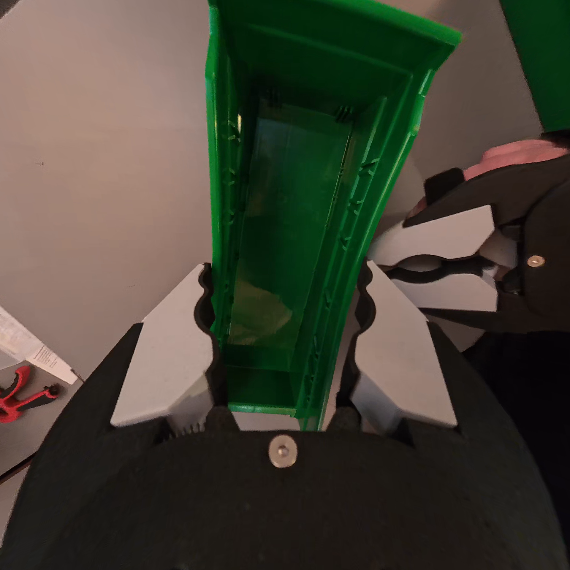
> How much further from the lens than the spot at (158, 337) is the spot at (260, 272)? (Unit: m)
roughly 0.153 m
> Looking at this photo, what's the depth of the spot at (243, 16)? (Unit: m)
roughly 0.108 m
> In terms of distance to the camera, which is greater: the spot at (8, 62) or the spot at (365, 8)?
the spot at (8, 62)
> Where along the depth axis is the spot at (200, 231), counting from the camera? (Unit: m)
roughly 0.271 m
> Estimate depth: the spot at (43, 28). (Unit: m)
roughly 0.214 m
